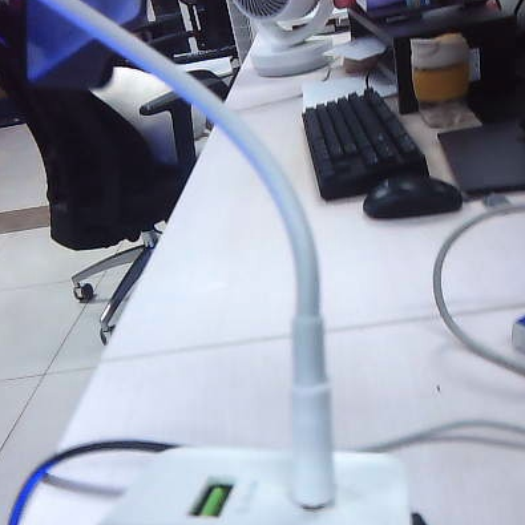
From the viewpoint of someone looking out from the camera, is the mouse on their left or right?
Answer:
right
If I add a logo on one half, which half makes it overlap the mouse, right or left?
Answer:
right
